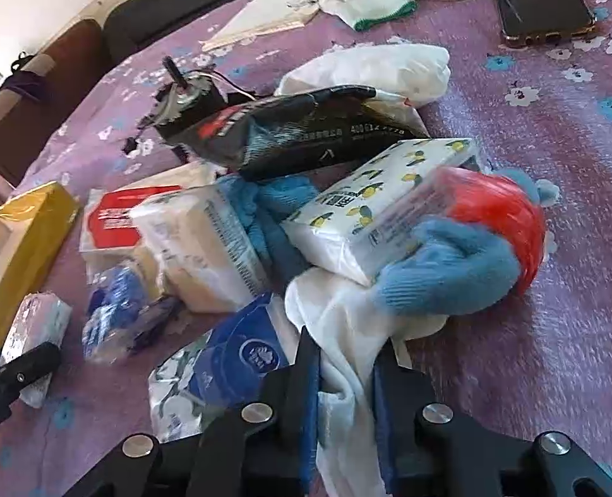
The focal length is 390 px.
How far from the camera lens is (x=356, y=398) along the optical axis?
0.101 metres

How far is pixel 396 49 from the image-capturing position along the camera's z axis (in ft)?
0.650

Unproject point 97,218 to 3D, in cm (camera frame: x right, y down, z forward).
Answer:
(-14.3, -1.9, 23.9)

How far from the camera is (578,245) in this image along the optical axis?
0.136m

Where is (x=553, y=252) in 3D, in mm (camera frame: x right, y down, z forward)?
(104, 3, 140)

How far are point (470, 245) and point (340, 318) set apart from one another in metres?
0.048

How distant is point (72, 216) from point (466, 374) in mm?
389

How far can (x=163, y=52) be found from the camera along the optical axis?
62.5cm

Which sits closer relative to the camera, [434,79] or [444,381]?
[444,381]

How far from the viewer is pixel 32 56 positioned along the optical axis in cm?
171.2

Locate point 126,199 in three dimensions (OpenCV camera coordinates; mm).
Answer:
(-119, -32, 237)

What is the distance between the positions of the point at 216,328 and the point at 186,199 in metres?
0.055

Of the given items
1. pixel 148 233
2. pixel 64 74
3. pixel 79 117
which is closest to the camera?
pixel 148 233

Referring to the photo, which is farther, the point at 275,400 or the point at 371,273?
the point at 371,273

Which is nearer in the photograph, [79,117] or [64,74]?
[79,117]

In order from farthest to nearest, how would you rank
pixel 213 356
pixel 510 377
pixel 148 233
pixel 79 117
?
pixel 79 117, pixel 148 233, pixel 213 356, pixel 510 377

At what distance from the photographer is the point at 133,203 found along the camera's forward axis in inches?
9.20

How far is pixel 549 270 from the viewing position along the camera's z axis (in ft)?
0.450

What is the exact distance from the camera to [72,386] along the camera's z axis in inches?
8.56

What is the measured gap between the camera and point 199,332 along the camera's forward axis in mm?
198

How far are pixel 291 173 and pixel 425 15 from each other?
23.6cm

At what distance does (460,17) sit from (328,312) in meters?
0.297

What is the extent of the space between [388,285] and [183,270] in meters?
0.102
